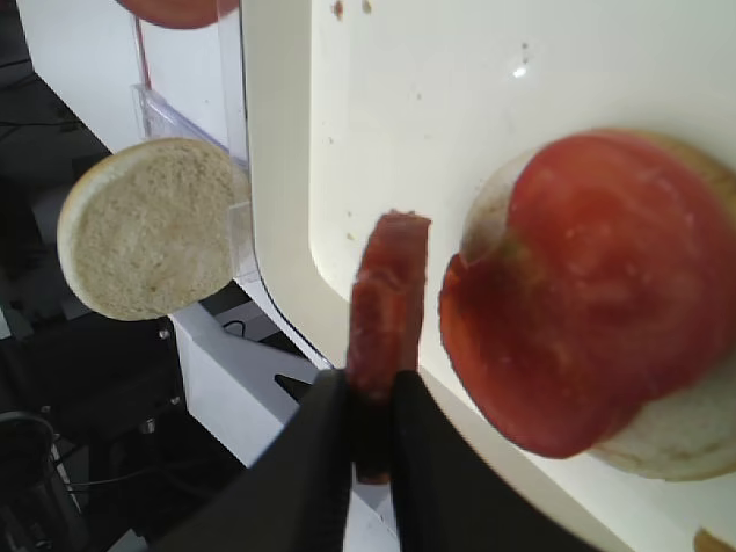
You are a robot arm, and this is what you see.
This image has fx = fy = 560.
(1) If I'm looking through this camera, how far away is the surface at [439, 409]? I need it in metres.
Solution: about 0.099 m
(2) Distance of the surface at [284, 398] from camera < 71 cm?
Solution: yep
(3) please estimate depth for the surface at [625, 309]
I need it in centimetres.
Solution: about 11.7 cm
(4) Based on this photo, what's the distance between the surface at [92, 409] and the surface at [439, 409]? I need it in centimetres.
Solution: about 36.2 cm
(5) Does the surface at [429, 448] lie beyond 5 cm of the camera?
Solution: yep
